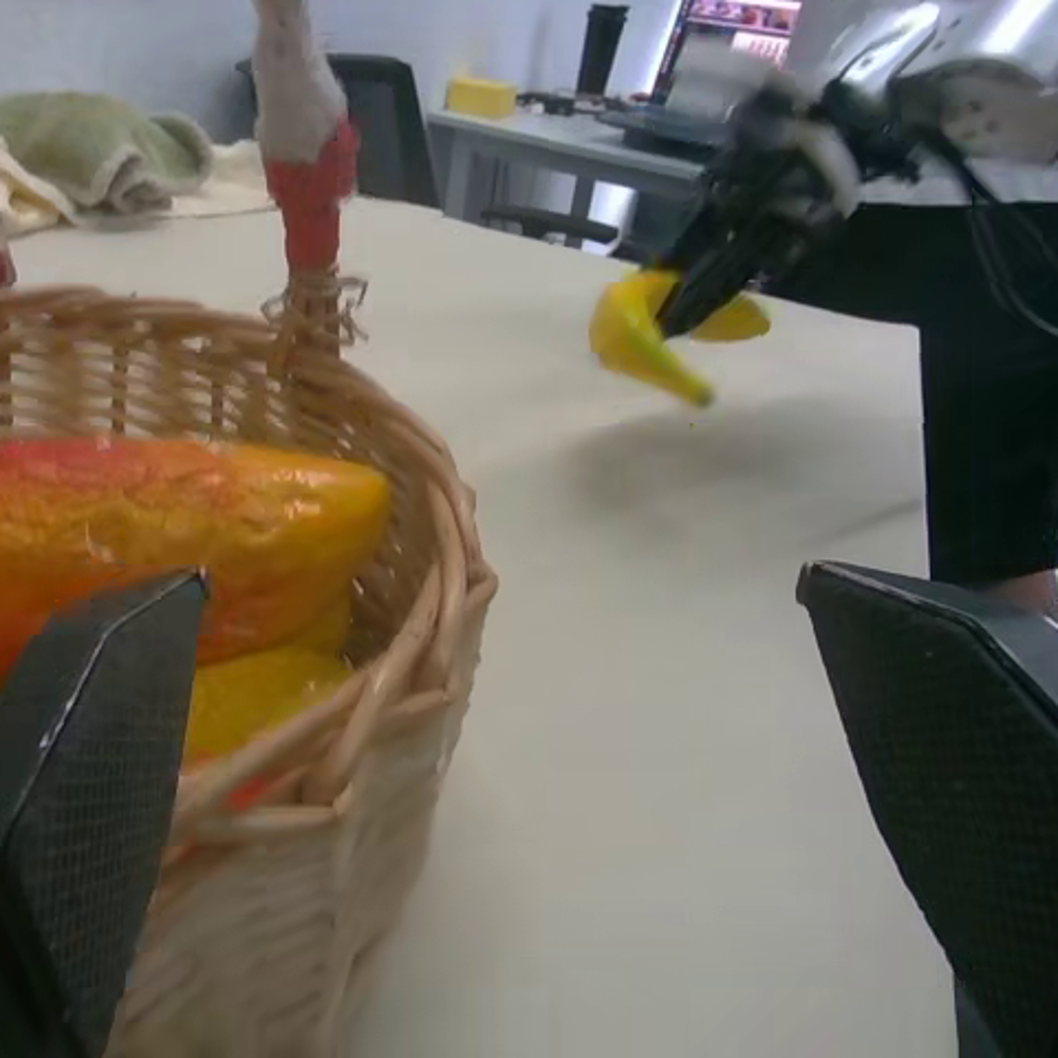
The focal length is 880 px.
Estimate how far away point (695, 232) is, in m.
0.407
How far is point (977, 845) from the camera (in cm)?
7.0
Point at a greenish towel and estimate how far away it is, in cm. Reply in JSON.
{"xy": [122, 159], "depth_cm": 65.4}
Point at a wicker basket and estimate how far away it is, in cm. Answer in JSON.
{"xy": [190, 369], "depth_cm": 26.4}
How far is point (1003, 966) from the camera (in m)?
0.067
